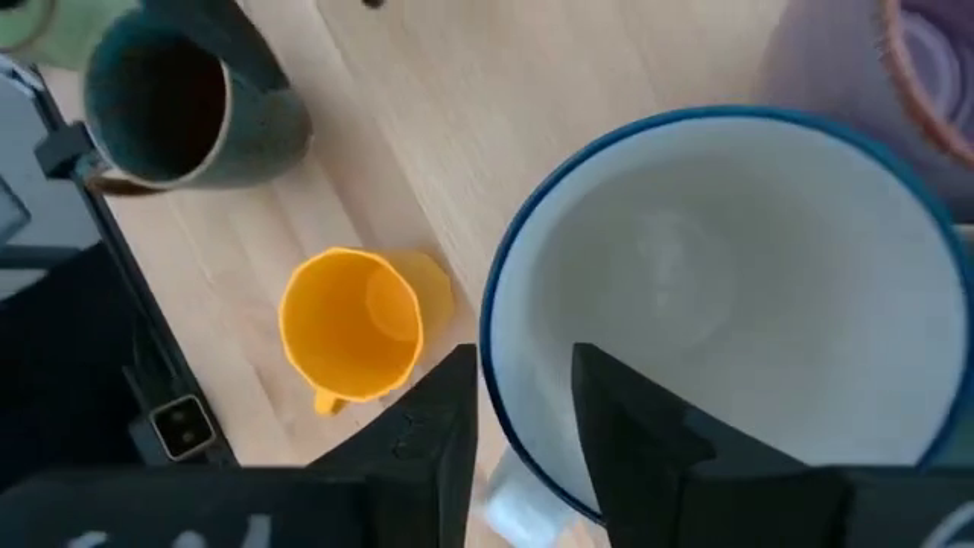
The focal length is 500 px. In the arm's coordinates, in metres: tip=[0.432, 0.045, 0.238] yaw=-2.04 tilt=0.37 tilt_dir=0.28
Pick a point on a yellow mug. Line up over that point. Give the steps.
Yellow mug: pixel (367, 305)
Spot straight below the gripper: (588, 271)
Error right in the image ≈ -0.160 m
Error up in the image ≈ -0.028 m
Image right, in the arm's axes = (cos(yaw), sin(yaw)) = (cos(-2.04), sin(-2.04)) = (-0.452, -0.892)
Image up, in the arm's axes = (-sin(yaw), cos(yaw)) = (0.892, -0.452)
Move = error right × image right + error up × image up = -0.160 × (-0.452, -0.892) + (-0.028) × (0.892, -0.452) = (0.047, 0.155) m
Goal = tip + move = (0.432, 0.045) + (0.047, 0.155) = (0.479, 0.200) m
Length of the move = √(0.047² + 0.155²) = 0.162 m
Lined up before moving (within 0.02 m)? 0.162 ≥ 0.02, so no
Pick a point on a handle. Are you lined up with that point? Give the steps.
Handle: pixel (329, 404)
Spot straight below the gripper: (588, 271)
Error right in the image ≈ -0.150 m
Error up in the image ≈ -0.080 m
Image right, in the arm's axes = (cos(yaw), sin(yaw)) = (cos(-2.04), sin(-2.04)) = (-0.452, -0.892)
Image up, in the arm's axes = (-sin(yaw), cos(yaw)) = (0.892, -0.452)
Move = error right × image right + error up × image up = -0.150 × (-0.452, -0.892) + (-0.080) × (0.892, -0.452) = (-0.004, 0.170) m
Goal = tip + move = (0.432, 0.045) + (-0.004, 0.170) = (0.428, 0.215) m
Length of the move = √((-0.004)² + 0.170²) = 0.170 m
Lined up (within 0.02 m)? 0.170 ≥ 0.02, so no
